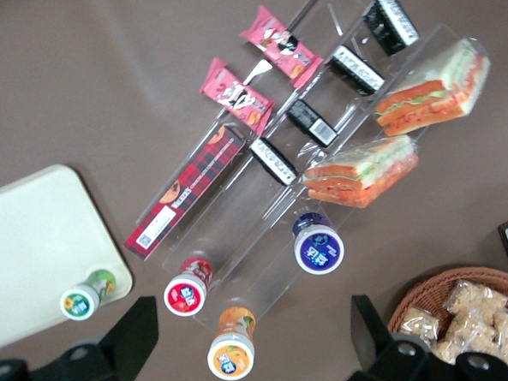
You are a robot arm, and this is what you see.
If the sandwich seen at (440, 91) were moved to the opposite side of the gripper, would it then be to the right of the gripper from the camera's view? -> no
If the sandwich were shoved to the right across the picture, would it head toward the edge or the middle? -> the edge
